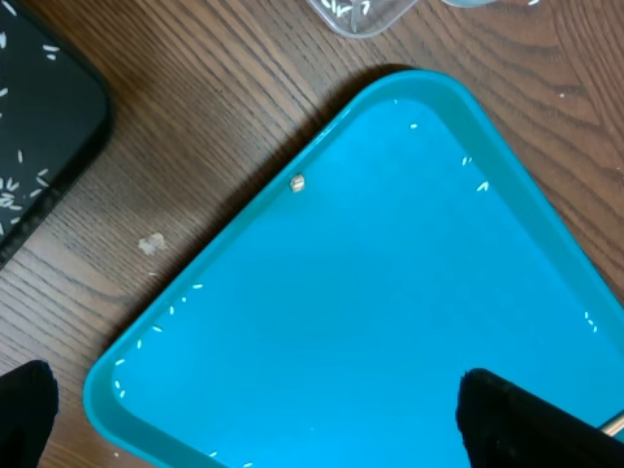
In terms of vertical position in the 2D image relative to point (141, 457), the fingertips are further up.
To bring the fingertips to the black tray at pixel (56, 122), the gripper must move 4.0 in to the left, 1.2 in up and 5.7 in forward.
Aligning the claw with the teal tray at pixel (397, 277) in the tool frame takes 3.6 in to the right and 3.0 in down.
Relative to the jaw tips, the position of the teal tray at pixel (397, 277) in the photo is higher.
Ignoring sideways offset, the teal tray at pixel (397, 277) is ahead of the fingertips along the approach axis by 6.6 in.
